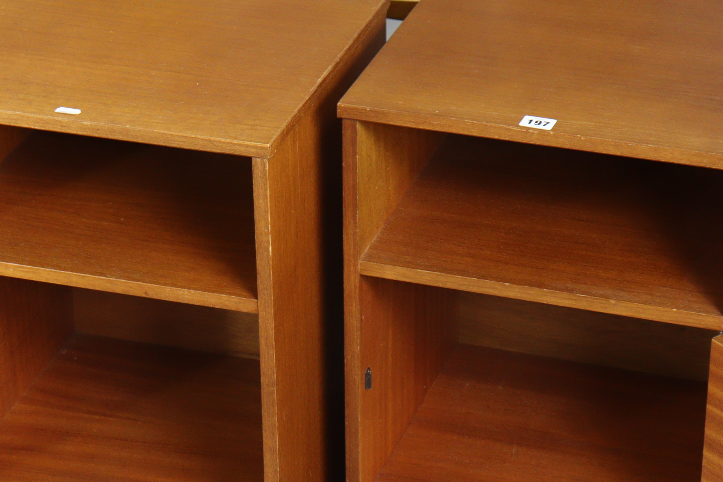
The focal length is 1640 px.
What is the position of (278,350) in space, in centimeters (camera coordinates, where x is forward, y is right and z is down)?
(155, -8, 10)

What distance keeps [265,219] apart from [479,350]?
23.4 inches

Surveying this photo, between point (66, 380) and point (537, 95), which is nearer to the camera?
point (537, 95)

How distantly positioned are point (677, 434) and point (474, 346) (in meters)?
0.30

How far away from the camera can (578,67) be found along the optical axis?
161cm

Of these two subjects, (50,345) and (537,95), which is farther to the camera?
(50,345)

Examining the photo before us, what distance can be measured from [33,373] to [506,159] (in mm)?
621

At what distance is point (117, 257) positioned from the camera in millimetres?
1613

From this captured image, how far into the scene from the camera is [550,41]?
1.67 meters

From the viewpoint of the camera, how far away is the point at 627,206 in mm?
1697

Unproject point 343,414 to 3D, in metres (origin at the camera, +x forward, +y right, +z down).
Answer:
(1.77, -0.02, 0.19)

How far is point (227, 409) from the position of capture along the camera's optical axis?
1.91 metres

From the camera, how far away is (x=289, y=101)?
154 centimetres

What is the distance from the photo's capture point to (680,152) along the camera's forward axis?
1.44m

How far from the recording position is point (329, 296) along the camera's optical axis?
5.62 feet

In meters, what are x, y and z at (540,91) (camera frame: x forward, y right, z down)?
(1.55, 0.17, -0.14)

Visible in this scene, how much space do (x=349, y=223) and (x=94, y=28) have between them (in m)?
0.36

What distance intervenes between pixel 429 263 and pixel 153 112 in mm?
298

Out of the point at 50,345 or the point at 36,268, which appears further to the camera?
the point at 50,345

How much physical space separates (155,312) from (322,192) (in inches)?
18.1

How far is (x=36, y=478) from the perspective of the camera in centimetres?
176
